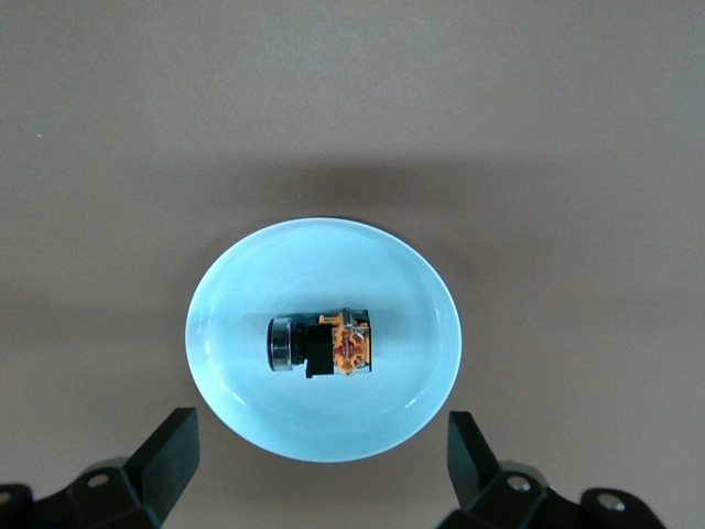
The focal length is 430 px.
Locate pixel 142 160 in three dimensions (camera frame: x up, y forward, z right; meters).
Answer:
(0.066, 0.263, -0.132)

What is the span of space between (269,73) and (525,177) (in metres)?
0.168

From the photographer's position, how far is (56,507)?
0.102 m

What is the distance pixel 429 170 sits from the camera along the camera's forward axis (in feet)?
0.873

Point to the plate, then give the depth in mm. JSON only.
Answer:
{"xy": [321, 266], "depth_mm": 284}

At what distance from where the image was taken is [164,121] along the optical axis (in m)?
0.256

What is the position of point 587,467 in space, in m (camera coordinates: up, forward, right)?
(-0.162, 0.339, 0.187)

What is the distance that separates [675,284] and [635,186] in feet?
0.258

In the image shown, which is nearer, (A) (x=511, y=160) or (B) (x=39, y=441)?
(A) (x=511, y=160)

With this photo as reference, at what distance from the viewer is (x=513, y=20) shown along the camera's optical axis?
238 mm

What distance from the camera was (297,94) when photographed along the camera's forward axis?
0.251 metres

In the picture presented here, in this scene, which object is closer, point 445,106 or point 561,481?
point 445,106

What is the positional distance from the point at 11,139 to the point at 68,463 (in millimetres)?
248

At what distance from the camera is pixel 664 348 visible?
30.5cm

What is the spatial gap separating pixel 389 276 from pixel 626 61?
18.9cm

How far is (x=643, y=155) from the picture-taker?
262 mm

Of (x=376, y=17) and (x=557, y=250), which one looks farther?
(x=557, y=250)

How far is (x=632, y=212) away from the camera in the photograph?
27.3cm
